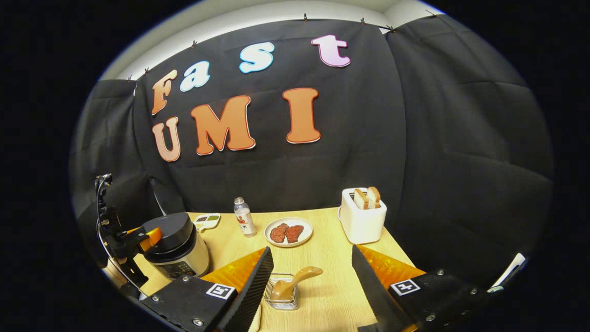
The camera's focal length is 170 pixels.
true distance pixel [208, 216] to pixel [247, 64]	39 in
viewer distance to pixel [313, 157]	32 in
distance between pixel [311, 180] and pixel [313, 157]	5 in
depth of pixel [208, 216]	33 in
